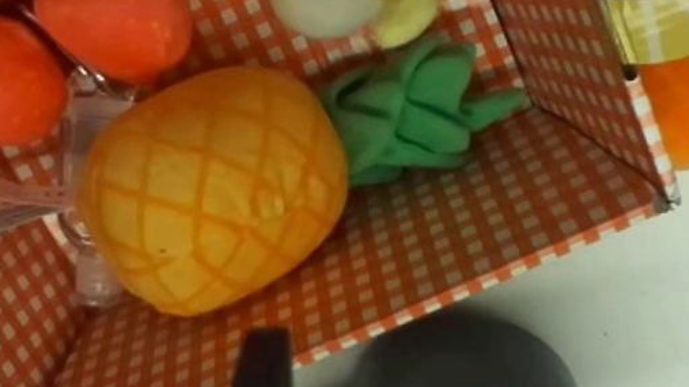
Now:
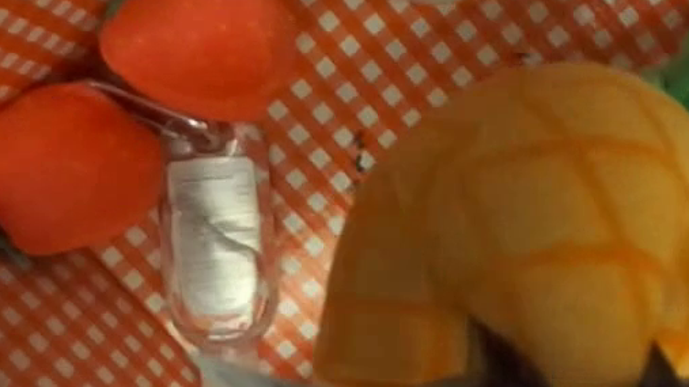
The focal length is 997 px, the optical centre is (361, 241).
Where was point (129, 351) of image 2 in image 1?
[6, 231]
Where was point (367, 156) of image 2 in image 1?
hidden
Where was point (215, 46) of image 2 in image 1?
[121, 32]
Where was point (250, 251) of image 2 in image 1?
hidden
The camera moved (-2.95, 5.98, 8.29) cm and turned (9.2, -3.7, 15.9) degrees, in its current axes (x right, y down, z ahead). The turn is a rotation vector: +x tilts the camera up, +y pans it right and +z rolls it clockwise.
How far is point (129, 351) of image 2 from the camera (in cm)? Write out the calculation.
In image 1: (6, 231)
Lens distortion: small
With the camera's turn undone = (6, 231) rotated by (-9.2, 3.7, -15.9) degrees = (103, 478)
Disparity in y = 478 - 351 = 127 px
Pixels from centre = 478 - 241 = 237 px
Depth = (focal length × move down - pixels from centre × move ahead) / disparity = (997 × 5.98 - 237 × 8.29) / 127 = (5962.06 - 1964.73) / 127 = 3997.33 / 127 = 31.5 cm
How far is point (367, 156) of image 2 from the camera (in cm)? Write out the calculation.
In image 1: hidden, so can't triangulate
Depth ≈ 33.2 cm
